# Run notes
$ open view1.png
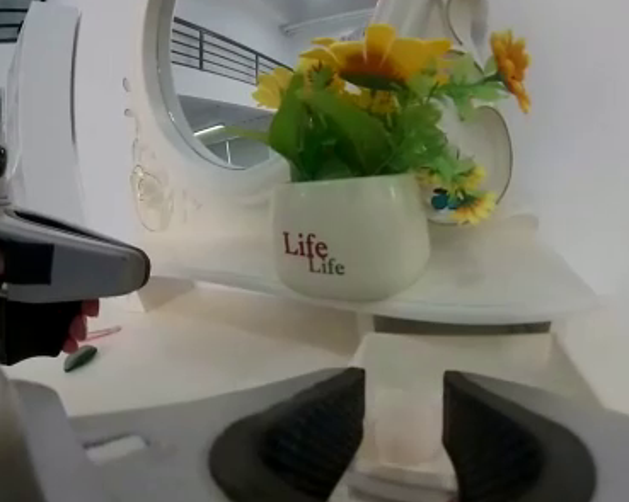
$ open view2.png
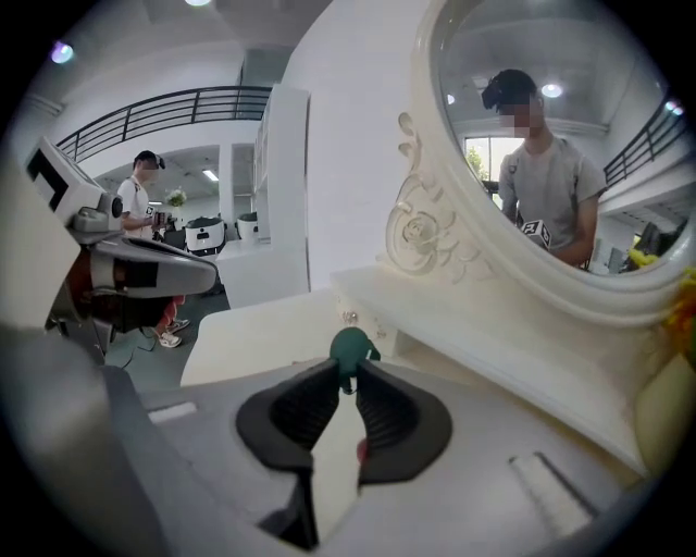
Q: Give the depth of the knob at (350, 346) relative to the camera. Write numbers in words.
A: Five inches.
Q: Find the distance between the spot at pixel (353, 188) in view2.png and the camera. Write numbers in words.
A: Twenty-two inches.
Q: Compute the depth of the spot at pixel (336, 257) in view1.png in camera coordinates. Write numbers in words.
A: Six inches.
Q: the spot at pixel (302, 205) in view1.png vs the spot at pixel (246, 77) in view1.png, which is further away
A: The spot at pixel (246, 77) in view1.png.
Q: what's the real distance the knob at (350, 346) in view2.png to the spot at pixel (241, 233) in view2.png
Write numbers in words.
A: Ninety-four inches.
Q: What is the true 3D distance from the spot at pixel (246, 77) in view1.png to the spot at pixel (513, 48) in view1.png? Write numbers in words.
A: Two hundred twenty inches.
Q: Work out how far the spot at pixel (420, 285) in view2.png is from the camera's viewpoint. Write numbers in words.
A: Twelve inches.
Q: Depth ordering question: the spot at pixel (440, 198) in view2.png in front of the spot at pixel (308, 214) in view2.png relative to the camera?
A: Yes.
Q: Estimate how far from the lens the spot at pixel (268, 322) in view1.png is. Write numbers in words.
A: Thirteen inches.
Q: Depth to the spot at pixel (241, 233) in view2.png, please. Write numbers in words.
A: Seventy-five inches.
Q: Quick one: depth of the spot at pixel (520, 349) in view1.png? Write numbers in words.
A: Five inches.
